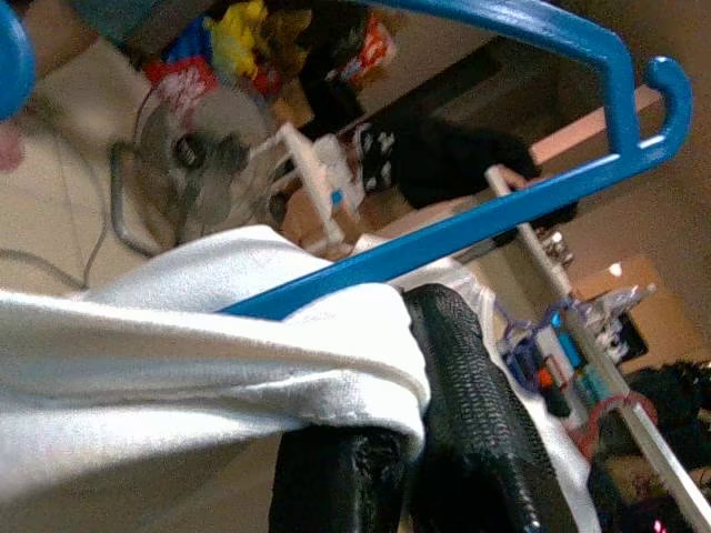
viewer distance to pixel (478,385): 6.3 centimetres
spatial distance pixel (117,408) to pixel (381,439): 3.4 centimetres
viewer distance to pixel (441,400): 6.1 centimetres
